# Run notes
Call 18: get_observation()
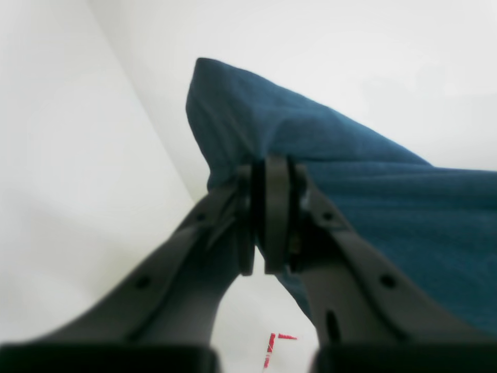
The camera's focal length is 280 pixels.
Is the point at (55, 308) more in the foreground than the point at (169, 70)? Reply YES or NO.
YES
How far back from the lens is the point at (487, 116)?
19.6 inches
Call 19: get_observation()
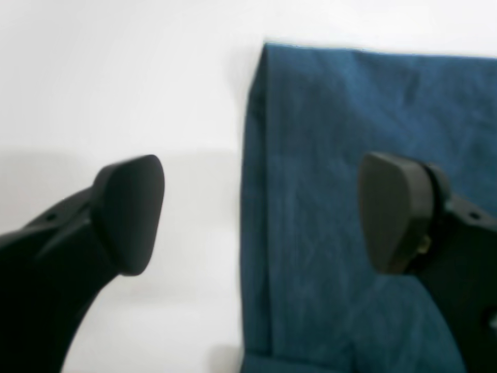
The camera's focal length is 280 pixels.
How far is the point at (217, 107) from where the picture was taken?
6.8 inches
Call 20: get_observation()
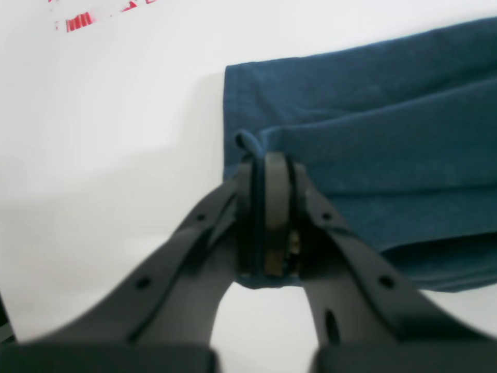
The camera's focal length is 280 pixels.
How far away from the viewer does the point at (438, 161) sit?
5.0 inches
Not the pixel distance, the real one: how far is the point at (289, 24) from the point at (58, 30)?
7.0 inches
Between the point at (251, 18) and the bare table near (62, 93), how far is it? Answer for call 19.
5.1 inches
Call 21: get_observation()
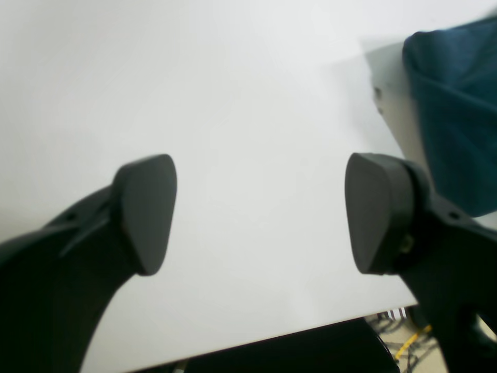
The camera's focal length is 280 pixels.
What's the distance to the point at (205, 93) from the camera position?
9.8 inches
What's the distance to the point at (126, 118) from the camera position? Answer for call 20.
8.4 inches
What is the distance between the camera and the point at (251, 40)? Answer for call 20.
6.9 inches
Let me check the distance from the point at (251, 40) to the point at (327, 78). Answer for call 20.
2.3 inches
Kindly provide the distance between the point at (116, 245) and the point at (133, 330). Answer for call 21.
8.8 inches
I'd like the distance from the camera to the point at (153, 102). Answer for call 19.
7.1 inches
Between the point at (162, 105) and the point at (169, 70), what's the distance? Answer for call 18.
3.1 inches
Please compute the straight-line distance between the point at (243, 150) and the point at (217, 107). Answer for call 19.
1.2 inches
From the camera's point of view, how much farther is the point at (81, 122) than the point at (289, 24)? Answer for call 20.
2.3 inches
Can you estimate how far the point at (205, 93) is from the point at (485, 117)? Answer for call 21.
9.2 inches
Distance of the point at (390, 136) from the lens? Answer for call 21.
9.3 inches
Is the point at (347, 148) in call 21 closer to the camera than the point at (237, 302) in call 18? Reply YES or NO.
YES
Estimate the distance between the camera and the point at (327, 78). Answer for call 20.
5.9 inches
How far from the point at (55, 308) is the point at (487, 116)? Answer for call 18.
31.4 inches
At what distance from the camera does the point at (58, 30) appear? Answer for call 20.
8.7 inches
